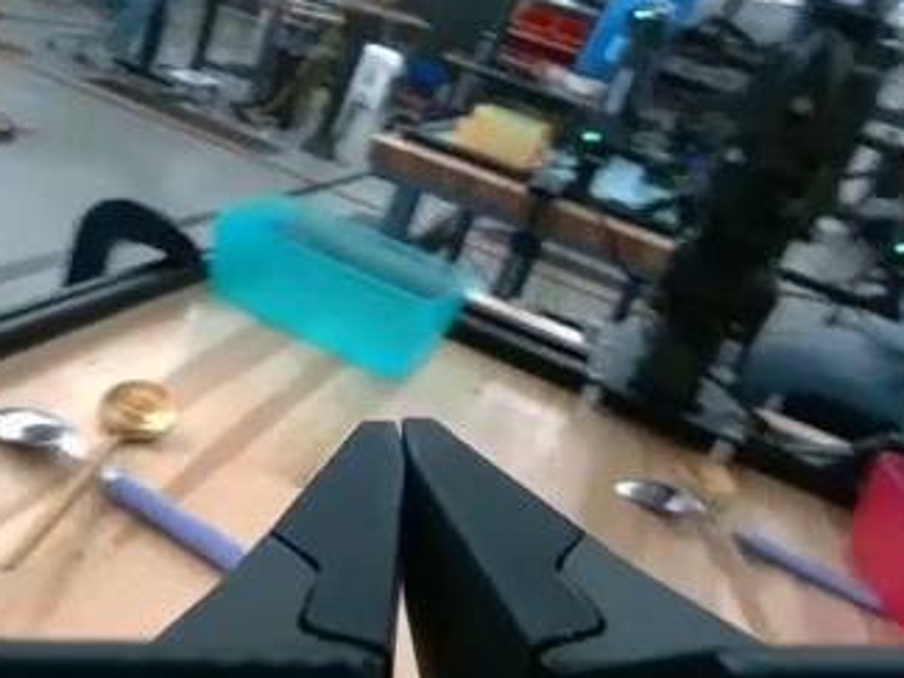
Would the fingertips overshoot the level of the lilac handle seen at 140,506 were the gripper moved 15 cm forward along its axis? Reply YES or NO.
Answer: NO
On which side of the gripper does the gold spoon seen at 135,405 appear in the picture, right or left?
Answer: Left
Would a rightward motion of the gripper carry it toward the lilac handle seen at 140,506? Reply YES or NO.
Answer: NO
